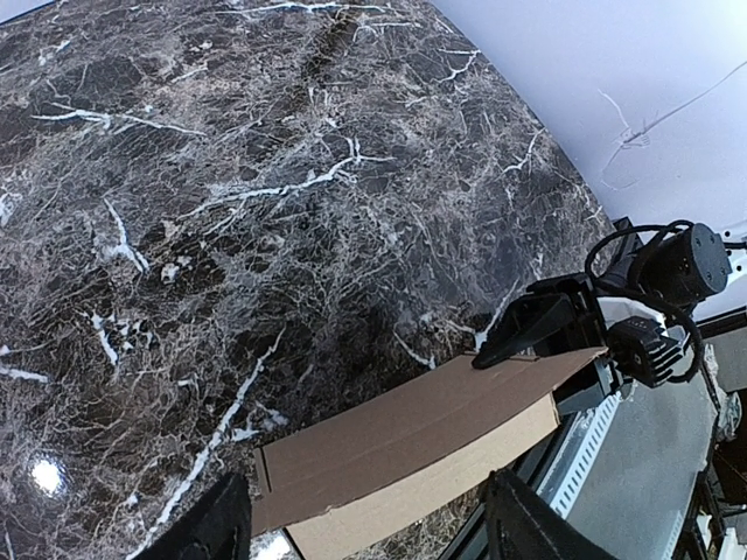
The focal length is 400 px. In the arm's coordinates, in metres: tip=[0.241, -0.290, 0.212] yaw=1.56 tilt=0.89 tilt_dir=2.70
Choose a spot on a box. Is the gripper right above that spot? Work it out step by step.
Box: pixel (364, 473)
Where the gripper would land: (243, 449)
Gap right in the image ≈ 0.043 m
Gap up in the image ≈ -0.006 m
Image right, in the arm's axes = (cos(yaw), sin(yaw)) = (cos(1.56), sin(1.56)) = (0.011, 1.000)
Image up, in the arm's axes = (-sin(yaw), cos(yaw)) = (-1.000, 0.011)
Move = gap right × image right + gap up × image up = 0.043 × (0.011, 1.000) + (-0.006) × (-1.000, 0.011) = (0.006, 0.043) m
Goal = tip + move = (0.241, -0.290) + (0.006, 0.043) = (0.247, -0.247) m
Length of the move = √(0.006² + 0.043²) = 0.043 m
Lined up (within 0.02 m)? 0.043 ≥ 0.02, so no
